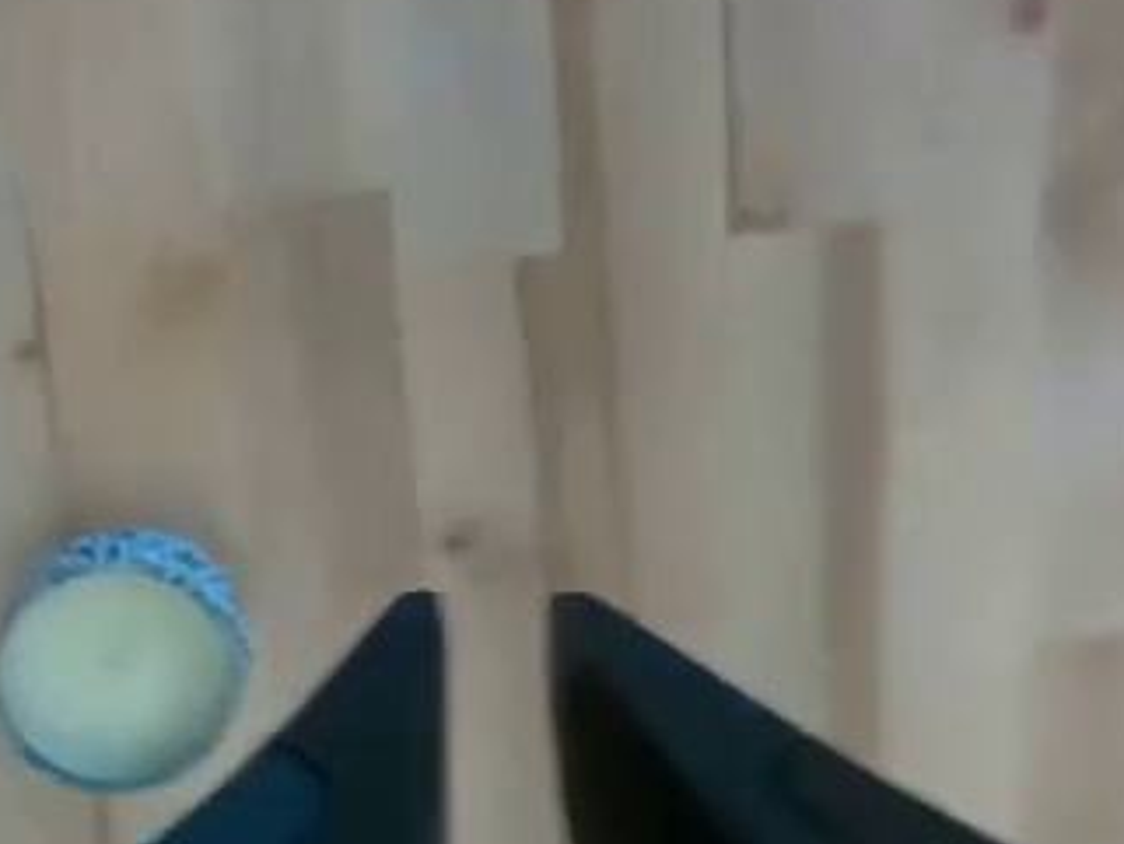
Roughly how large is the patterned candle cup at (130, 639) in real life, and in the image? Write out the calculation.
Actual size: about 7.4 cm
Edge pixels: (72, 786), (174, 533)
Apparent size = sqrt((174 - 72)^2 + (786 - 533)^2) = 273 px
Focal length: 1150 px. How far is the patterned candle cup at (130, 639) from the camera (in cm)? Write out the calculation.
Distance = focal length * actual size / apparent size = 1150 * 7.4 / 273 = 31.2 cm
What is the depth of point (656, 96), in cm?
29.3
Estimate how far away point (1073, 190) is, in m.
0.310
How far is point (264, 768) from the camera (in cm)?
7.1
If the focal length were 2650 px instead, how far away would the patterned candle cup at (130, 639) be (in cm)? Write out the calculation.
Distance = focal length * actual size / apparent size = 2650 * 7.4 / 273 = 71.8 cm
